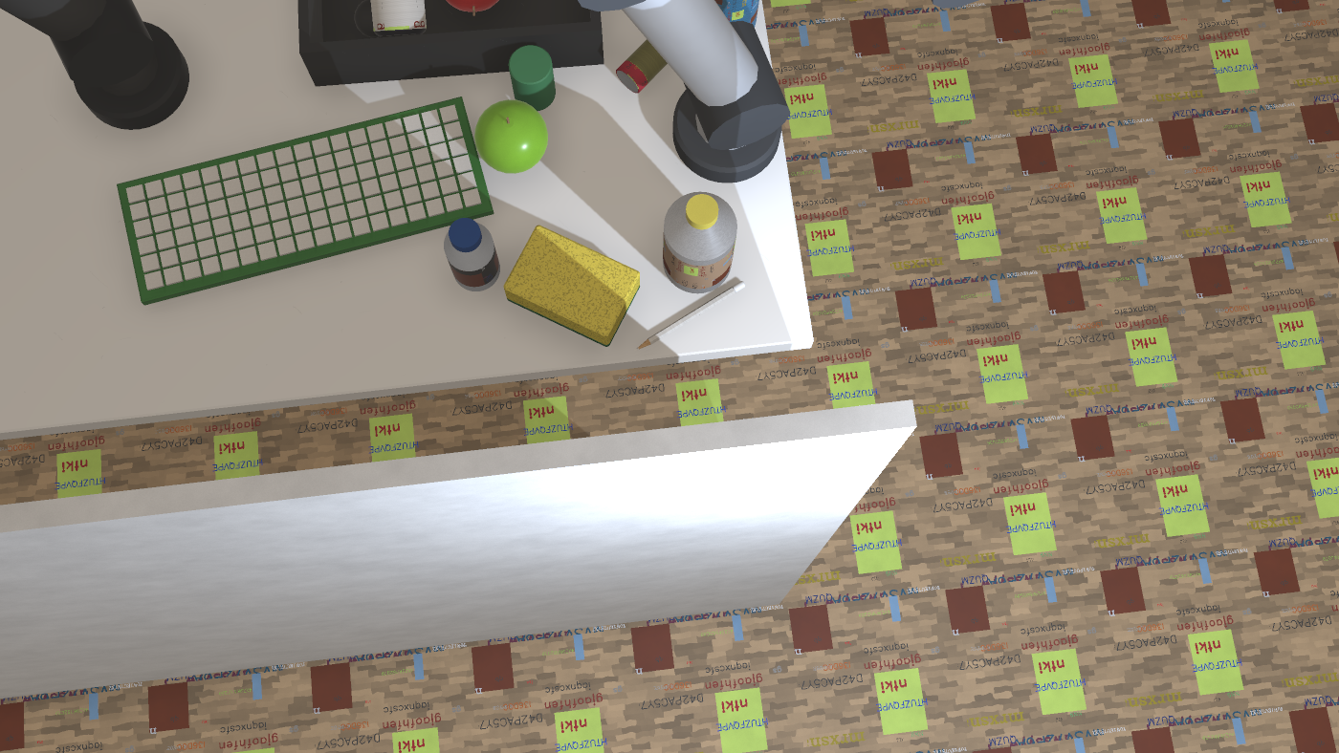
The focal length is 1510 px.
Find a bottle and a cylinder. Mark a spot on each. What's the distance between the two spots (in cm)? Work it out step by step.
Bottle: at (698, 242), depth ≈ 140.5 cm
Cylinder: at (533, 76), depth ≈ 150.1 cm
Gap across the image ≈ 23.7 cm
Depth gap = 150.1 − 140.5 = 9.6 cm
Distance = √(gap across the image² + depth gap²) = √(23.7² + 9.6²) = 25.6 cm
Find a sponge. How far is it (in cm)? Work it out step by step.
Location: (572, 286)
Edges: (518, 259), (627, 311)
Size in the image = √((627 − 518)² + (311 − 259)²) = 121 px
True size ≈ 11.9 cm
Depth = focal length × true size / size in the image = 1510 × 11.9 / 121 = 148.5 cm
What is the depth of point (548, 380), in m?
2.33
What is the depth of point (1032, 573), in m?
2.26
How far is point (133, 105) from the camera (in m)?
1.52
